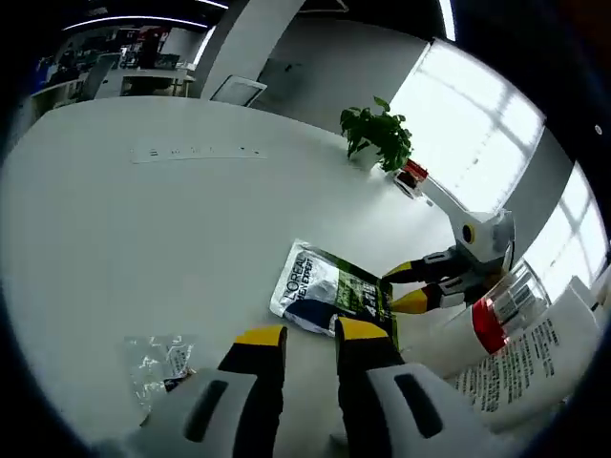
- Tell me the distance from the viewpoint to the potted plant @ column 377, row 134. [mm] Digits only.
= 752
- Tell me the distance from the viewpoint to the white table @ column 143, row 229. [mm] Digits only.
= 148
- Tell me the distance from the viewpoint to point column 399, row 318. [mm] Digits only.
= 226
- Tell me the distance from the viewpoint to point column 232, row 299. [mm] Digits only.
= 152
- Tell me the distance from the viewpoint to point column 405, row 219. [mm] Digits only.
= 576
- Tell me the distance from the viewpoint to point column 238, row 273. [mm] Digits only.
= 175
